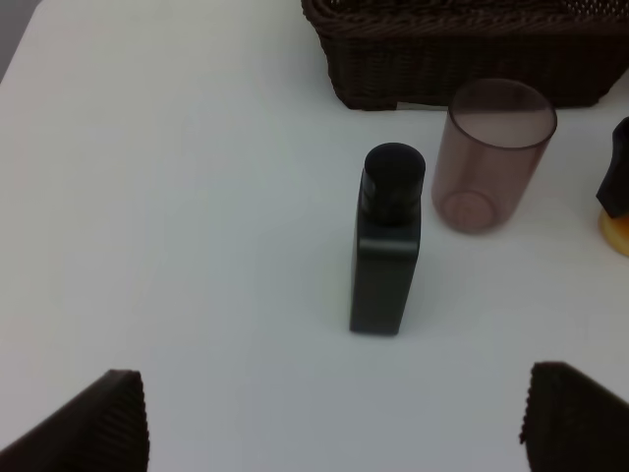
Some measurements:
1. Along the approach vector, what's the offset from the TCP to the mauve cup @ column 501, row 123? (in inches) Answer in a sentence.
The approach depth from the fingertips to the mauve cup @ column 501, row 123 is about 11.6 in.
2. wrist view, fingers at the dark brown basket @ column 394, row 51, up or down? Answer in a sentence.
To point right at the dark brown basket @ column 394, row 51, the image-frame shift for the gripper is up.
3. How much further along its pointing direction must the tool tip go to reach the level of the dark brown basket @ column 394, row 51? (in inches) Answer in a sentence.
The forward offset of the dark brown basket @ column 394, row 51 from the gripper's fingertips along the approach axis is 14.2 in.
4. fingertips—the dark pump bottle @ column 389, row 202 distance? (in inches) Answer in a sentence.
The distance from the fingertips to the dark pump bottle @ column 389, row 202 is 7.3 in.
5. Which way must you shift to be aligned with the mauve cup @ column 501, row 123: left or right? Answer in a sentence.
The lateral correction needed for the mauve cup @ column 501, row 123 is to the right.
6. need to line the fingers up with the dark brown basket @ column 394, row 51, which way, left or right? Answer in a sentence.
For alignment with the dark brown basket @ column 394, row 51, the direction of travel is right.
